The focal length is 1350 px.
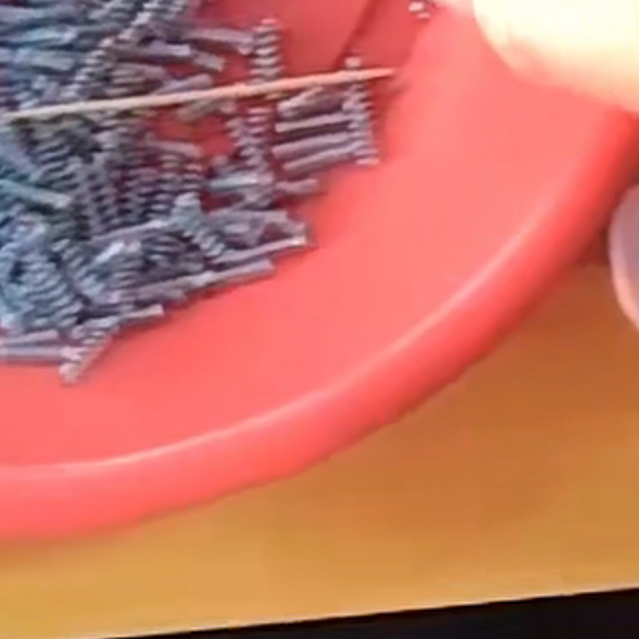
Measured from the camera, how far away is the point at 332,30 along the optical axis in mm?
203

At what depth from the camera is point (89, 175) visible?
201mm

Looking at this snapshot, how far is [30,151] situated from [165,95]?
0.073 feet

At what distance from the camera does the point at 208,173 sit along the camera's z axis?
204 millimetres

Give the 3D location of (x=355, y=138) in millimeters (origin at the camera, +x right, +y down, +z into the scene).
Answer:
(5, -27, 202)

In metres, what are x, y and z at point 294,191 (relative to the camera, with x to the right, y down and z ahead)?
(-0.004, -0.019, 0.201)

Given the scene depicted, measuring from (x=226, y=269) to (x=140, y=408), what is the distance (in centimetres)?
2.4

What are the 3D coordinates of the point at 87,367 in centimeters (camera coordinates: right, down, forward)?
(-3.3, 0.7, 19.3)

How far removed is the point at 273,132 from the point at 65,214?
0.034m

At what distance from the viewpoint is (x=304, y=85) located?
20.4 centimetres

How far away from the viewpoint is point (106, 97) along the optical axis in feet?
0.663

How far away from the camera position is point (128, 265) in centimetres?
19.9

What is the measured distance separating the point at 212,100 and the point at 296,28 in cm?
1.7

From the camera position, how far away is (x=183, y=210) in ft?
0.661

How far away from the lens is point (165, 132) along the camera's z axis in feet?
0.666

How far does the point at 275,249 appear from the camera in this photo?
199 mm
